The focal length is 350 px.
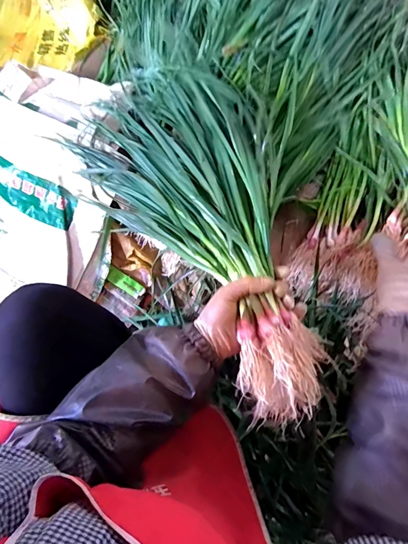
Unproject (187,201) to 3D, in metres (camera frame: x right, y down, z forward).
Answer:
(-0.024, -0.100, 0.503)

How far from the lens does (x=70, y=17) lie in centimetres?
97.9

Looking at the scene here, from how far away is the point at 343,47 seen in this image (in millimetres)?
589

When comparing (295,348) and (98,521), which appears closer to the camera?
(98,521)

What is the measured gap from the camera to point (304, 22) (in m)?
0.602

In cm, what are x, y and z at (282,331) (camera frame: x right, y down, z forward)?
(8.4, 6.4, 37.8)

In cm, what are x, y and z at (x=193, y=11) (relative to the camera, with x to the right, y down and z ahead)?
(-2.2, -53.9, 73.0)

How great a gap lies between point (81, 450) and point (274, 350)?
210 millimetres

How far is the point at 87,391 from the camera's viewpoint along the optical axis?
376mm

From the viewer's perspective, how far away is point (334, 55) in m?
0.585

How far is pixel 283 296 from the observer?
0.413m

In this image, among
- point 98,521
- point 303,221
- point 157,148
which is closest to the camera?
point 98,521

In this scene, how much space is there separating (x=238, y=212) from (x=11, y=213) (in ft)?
1.816

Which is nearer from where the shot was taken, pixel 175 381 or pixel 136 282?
pixel 175 381

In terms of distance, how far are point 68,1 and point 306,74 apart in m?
0.793

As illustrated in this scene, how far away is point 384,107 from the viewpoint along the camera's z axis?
0.580 metres

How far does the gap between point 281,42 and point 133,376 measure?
1.933 feet

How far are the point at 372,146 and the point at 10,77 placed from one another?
897mm

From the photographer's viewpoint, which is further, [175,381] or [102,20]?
[102,20]

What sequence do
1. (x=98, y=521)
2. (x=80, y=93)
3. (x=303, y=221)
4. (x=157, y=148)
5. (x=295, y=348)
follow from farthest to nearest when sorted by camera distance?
(x=80, y=93) > (x=303, y=221) > (x=157, y=148) > (x=295, y=348) > (x=98, y=521)

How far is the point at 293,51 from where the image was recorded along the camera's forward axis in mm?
596

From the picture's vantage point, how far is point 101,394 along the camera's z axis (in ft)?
1.210

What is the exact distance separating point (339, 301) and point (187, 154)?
351mm
